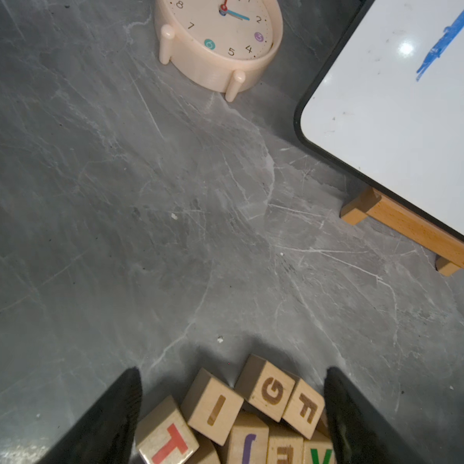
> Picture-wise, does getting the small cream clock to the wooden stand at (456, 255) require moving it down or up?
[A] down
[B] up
A
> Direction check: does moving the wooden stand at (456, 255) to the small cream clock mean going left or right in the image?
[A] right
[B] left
B
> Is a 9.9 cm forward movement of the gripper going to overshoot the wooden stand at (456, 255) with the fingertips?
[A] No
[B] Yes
A
